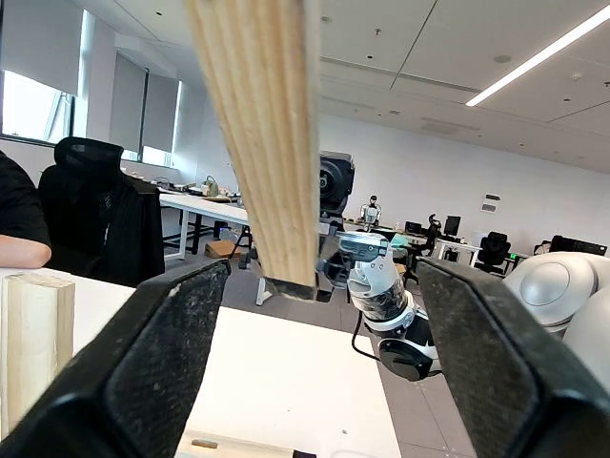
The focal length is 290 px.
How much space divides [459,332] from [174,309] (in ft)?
0.22

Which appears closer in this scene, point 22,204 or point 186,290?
point 186,290

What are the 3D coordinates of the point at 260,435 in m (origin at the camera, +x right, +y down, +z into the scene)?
(-0.071, 0.249, 0.384)

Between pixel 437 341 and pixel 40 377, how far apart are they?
25.4 cm

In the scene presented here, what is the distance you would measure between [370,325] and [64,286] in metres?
0.29

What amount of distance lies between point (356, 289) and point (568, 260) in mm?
197

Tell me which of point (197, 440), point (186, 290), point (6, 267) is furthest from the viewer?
point (6, 267)

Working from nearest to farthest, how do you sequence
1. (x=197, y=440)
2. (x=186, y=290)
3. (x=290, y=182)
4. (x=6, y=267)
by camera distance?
1. (x=186, y=290)
2. (x=290, y=182)
3. (x=197, y=440)
4. (x=6, y=267)

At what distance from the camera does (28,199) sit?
2.550 ft

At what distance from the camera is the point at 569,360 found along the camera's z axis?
0.168 feet

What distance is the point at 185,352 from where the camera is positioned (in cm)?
7.1

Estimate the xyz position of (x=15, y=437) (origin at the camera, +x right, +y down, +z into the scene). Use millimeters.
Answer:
(-45, 28, 42)

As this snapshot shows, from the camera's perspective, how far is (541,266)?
28.1cm

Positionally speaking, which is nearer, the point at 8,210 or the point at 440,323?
the point at 440,323

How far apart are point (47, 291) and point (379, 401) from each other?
0.49 m

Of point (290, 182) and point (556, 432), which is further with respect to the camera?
point (290, 182)

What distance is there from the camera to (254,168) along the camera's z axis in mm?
102

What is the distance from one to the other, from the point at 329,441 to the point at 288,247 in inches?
14.87

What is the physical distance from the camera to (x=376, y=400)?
50.5 centimetres

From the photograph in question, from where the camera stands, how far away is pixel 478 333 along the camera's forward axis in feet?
0.21

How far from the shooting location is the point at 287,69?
0.08 m

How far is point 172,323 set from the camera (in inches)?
2.59

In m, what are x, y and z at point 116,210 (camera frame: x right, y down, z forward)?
(-0.730, -0.137, 1.072)
